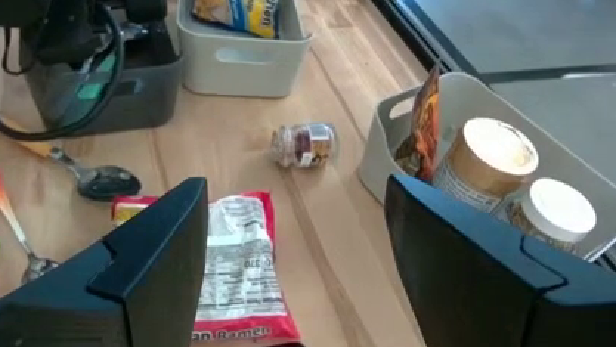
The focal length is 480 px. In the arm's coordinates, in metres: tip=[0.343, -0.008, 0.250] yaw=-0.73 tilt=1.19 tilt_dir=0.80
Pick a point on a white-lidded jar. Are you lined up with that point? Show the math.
White-lidded jar: pixel (551, 213)
Where the gripper would land if lowered straight down: below the picture
Error right in the picture ≈ 0.201 m
Error up in the picture ≈ 0.129 m
Picture right, in the arm's axes = (cos(yaw), sin(yaw)) = (cos(-0.73), sin(-0.73)) = (0.745, -0.667)
Picture up, in the arm's axes = (-sin(yaw), cos(yaw)) = (0.667, 0.745)
Move = error right * picture right + error up * picture up = 0.201 * (0.745, -0.667) + 0.129 * (0.667, 0.745) = (0.236, -0.038) m
Goal = tip + move = (0.343, -0.008) + (0.236, -0.038) = (0.579, -0.046) m
Distance to move = sqrt(0.236^2 + (-0.038)^2) = 0.239 m
Lined up (within 0.02 m)? 0.239 >= 0.02, so no
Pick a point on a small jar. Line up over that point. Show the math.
Small jar: pixel (305, 146)
Where the gripper would land if lowered straight down: below the picture
Error right in the picture ≈ 0.049 m
Error up in the picture ≈ 0.242 m
Picture right, in the arm's axes = (cos(yaw), sin(yaw)) = (cos(-0.73), sin(-0.73)) = (0.745, -0.667)
Picture up, in the arm's axes = (-sin(yaw), cos(yaw)) = (0.667, 0.745)
Move = error right * picture right + error up * picture up = 0.049 * (0.745, -0.667) + 0.242 * (0.667, 0.745) = (0.198, 0.148) m
Goal = tip + move = (0.343, -0.008) + (0.198, 0.148) = (0.541, 0.140) m
Distance to move = sqrt(0.198^2 + 0.148^2) = 0.247 m
Lined up before moving (within 0.02 m)? 0.247 >= 0.02, so no
